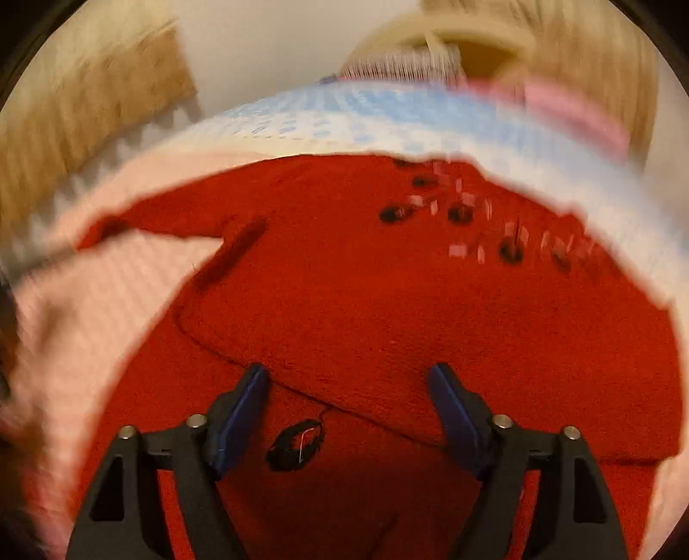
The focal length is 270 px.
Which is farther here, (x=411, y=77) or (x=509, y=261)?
(x=411, y=77)

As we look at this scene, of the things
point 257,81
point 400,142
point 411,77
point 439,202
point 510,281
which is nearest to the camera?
point 510,281

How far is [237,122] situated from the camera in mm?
488

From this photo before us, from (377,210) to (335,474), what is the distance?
0.557ft

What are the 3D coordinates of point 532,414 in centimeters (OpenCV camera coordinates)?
(7.8, 4.9, 8.4)

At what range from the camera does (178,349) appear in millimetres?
124

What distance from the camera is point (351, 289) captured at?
137mm

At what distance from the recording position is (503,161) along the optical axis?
271 mm

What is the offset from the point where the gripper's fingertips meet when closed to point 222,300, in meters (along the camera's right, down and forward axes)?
(-0.070, -0.035, 0.008)

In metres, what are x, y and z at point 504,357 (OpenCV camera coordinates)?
(0.072, 0.027, 0.104)

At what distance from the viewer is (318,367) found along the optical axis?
0.356ft

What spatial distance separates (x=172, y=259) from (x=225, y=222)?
5.7 centimetres

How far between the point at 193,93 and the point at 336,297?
183.6 cm

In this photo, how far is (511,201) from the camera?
7.84 inches

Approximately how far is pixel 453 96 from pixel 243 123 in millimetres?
625

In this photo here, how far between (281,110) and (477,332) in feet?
2.155

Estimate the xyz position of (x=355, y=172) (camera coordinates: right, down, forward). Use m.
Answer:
(0.008, -0.119, 0.235)

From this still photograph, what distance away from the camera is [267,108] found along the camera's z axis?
574 millimetres

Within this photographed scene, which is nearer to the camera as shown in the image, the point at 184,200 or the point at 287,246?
the point at 287,246

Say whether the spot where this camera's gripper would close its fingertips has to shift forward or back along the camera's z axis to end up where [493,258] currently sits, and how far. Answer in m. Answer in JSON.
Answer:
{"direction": "forward", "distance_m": 0.023}

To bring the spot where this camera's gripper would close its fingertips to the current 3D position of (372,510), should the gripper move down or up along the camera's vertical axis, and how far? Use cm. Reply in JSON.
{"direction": "down", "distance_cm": 4.4}

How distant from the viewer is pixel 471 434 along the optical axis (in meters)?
0.067

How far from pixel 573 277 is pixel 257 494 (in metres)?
0.226

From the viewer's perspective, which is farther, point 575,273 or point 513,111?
point 513,111

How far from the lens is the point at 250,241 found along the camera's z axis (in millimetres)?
173

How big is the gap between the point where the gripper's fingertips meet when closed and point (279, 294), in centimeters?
5.3

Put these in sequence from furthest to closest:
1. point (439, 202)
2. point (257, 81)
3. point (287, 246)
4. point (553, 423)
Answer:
point (257, 81) > point (439, 202) > point (287, 246) > point (553, 423)
